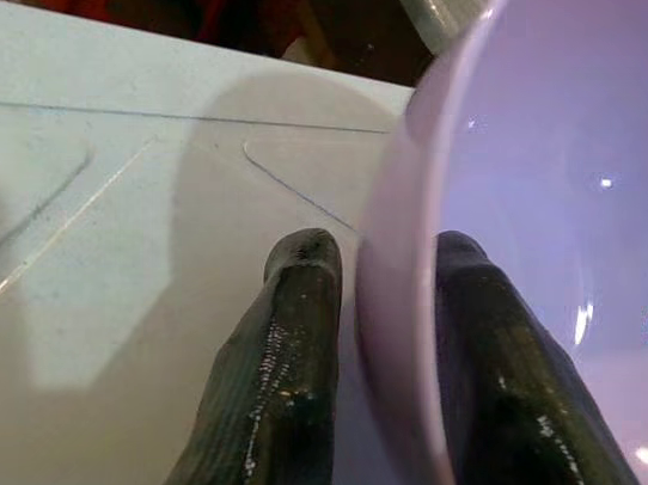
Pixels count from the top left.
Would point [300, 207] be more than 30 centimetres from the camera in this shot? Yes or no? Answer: no
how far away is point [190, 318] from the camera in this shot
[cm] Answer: Around 9.6 centimetres.
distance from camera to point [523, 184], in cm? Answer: It's about 12.8 centimetres away.
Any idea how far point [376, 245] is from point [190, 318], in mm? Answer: About 40 millimetres, straight-line.
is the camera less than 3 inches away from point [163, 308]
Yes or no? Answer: no
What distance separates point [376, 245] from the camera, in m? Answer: I'd say 0.083 metres.
